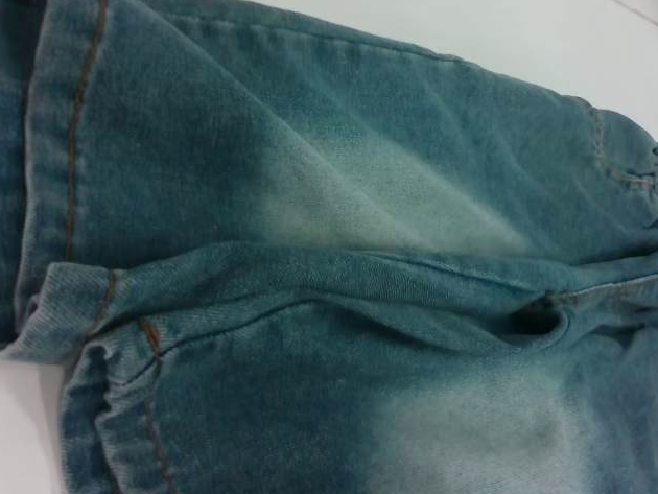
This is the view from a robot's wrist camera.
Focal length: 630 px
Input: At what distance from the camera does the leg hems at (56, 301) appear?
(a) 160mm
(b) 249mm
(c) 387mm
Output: (a)
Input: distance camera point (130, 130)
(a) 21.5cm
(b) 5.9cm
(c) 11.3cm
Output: (a)
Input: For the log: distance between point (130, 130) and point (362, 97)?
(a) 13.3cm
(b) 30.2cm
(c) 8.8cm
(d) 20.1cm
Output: (a)
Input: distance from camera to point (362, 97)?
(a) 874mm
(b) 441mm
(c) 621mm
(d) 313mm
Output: (d)
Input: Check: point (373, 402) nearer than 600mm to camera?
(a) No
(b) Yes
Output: (b)
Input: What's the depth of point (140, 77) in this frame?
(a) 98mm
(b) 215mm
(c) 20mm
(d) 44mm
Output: (b)
